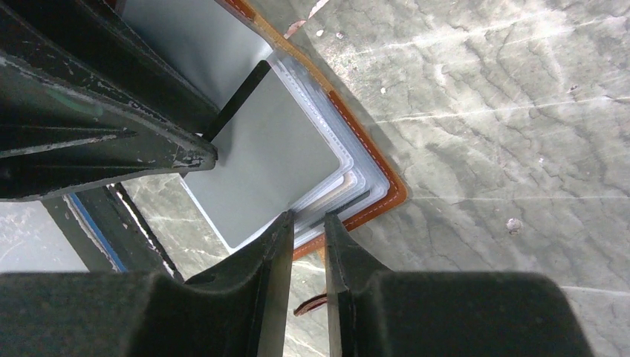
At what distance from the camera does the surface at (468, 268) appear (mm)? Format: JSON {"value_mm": 143}
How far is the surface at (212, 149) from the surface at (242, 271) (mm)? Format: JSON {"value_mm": 85}
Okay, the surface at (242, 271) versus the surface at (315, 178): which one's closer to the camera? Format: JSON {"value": "surface at (242, 271)"}
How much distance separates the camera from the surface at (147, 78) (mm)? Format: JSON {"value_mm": 139}
